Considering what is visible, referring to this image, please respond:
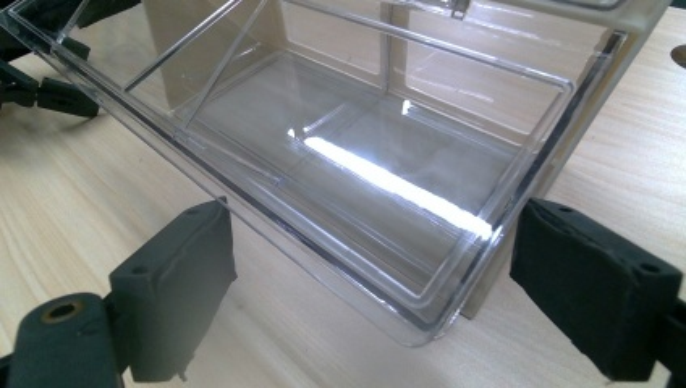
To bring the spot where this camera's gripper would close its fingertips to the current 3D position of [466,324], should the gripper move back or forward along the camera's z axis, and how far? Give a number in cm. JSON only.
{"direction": "forward", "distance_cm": 5.8}

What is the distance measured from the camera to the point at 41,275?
0.206 metres

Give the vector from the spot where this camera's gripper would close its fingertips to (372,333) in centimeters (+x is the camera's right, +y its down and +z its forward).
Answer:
(0.6, 6.2, 5.9)

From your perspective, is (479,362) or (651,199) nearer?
(479,362)

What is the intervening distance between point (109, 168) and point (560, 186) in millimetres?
311

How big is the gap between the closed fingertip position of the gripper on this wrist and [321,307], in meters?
0.088

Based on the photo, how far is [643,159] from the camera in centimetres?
22.5

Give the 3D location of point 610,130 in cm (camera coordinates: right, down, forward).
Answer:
(18.8, -4.4, 24.4)

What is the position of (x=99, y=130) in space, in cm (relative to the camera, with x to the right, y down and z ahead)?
(-20.0, -5.2, 28.8)

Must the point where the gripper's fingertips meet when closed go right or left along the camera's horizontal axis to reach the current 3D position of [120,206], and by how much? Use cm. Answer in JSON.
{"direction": "left", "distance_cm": 15.8}

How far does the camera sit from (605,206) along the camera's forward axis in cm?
20.6

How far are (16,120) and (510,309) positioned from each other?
0.408m

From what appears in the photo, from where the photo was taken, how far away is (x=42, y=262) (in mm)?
212

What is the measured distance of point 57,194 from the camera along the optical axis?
24.5 cm

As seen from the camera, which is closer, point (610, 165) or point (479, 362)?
point (479, 362)

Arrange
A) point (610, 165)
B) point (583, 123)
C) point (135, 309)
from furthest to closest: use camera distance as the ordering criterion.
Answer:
1. point (610, 165)
2. point (583, 123)
3. point (135, 309)

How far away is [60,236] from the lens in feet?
0.730

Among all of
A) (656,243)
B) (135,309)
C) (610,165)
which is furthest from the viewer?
(610,165)

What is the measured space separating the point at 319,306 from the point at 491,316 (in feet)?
0.280

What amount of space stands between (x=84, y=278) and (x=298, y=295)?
0.127 m

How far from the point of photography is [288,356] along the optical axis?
0.550 ft

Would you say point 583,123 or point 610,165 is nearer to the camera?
point 583,123

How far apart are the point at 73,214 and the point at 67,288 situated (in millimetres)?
58

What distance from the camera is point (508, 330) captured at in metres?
0.167

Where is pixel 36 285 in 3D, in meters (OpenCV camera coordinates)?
(-0.177, 0.053, 0.202)

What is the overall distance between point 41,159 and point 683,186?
1.456ft

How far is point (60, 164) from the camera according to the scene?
266 mm
